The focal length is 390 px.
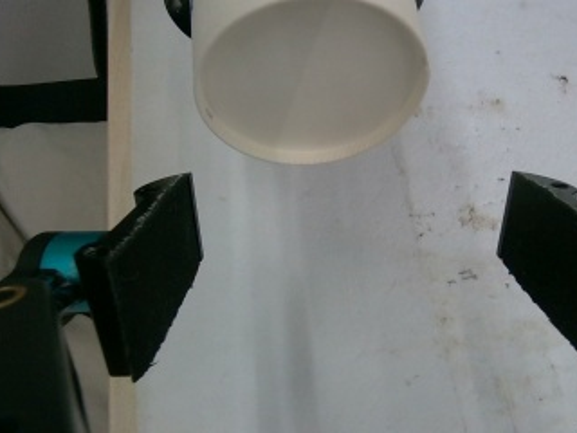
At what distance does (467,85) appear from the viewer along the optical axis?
22.9 cm

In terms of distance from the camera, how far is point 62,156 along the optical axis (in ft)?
1.156

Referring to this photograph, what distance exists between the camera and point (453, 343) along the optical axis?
18.2 centimetres

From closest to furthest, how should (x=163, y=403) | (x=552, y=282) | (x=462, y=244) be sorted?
(x=552, y=282) → (x=163, y=403) → (x=462, y=244)

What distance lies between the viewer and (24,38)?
107.0cm

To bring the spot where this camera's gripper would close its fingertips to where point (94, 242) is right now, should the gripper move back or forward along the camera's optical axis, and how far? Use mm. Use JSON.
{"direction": "back", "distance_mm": 36}

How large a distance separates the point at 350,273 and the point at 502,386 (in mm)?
88

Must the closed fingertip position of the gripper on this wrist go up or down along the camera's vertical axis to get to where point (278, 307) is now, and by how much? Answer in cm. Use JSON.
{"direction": "down", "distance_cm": 3.7}

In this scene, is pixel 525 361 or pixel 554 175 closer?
pixel 525 361

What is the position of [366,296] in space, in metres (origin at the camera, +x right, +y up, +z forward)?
(0.039, -0.039, 0.189)

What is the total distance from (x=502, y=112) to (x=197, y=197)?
0.597 feet

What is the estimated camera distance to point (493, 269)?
0.634ft

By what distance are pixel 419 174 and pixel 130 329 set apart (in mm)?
175

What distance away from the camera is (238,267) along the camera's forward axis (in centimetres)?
19.4

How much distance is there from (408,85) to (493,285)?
0.141 m

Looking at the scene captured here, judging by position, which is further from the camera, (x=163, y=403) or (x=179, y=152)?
(x=179, y=152)

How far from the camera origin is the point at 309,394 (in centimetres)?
17.6

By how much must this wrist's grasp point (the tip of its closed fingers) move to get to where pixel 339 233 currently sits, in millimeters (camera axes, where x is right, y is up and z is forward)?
(9, -2, 88)

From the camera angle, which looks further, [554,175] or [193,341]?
[554,175]

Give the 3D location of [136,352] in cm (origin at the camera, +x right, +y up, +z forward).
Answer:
(-2.8, -2.6, 7.6)

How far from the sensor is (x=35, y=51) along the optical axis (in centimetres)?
105.5

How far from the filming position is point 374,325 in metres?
0.185

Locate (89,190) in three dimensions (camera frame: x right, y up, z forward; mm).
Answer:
(-166, 22, 342)

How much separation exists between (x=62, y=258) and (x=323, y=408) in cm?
13.6

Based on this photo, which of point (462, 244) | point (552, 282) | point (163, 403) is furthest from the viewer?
point (462, 244)

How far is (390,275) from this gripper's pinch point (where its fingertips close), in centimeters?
9.1

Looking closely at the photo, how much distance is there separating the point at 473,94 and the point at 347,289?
14.1cm
